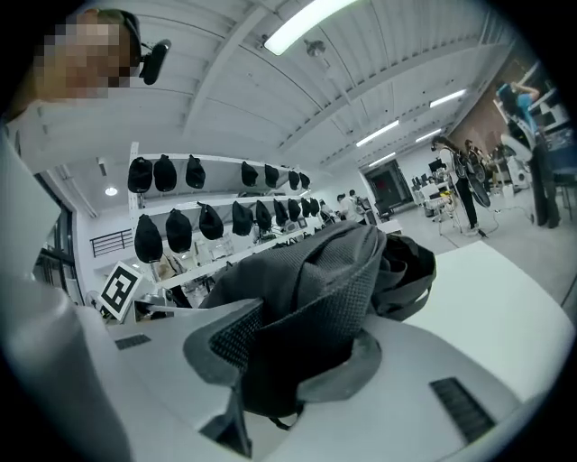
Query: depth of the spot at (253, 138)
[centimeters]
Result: 221.1 centimeters
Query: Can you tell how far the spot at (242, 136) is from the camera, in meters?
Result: 2.060 meters
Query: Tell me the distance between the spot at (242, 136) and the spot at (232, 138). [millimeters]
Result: 197 millimeters
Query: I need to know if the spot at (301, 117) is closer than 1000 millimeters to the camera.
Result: No
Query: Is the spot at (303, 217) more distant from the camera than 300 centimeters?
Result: No
